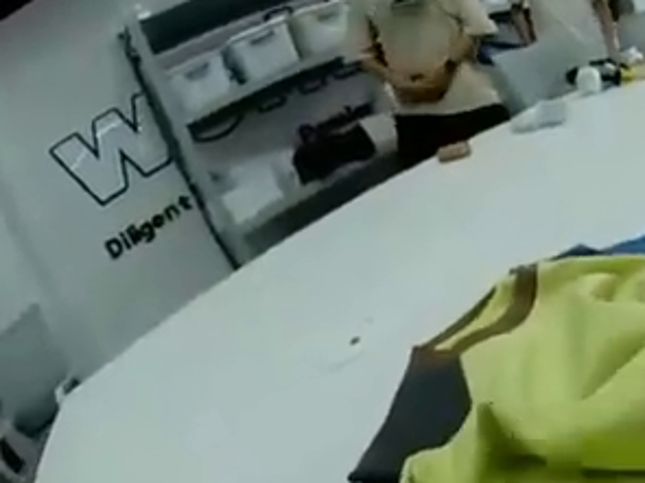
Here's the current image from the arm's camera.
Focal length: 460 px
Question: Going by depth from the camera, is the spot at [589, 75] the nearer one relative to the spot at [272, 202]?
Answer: yes

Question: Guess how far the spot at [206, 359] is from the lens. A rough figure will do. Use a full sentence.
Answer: The depth of the spot at [206, 359] is 60 cm.

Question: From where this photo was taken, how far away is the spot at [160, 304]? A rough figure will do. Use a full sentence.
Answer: The spot at [160, 304] appears at a camera distance of 244 cm.

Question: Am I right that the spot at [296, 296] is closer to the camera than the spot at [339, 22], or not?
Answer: yes

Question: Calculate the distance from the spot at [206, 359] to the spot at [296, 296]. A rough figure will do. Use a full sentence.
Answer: Measured point to point, the spot at [206, 359] and the spot at [296, 296] are 15 cm apart.

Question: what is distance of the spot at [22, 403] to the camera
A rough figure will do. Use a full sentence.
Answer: The spot at [22, 403] is at a depth of 172 cm.

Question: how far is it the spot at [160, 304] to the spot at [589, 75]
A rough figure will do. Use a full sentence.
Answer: The distance separating the spot at [160, 304] and the spot at [589, 75] is roughly 225 cm.

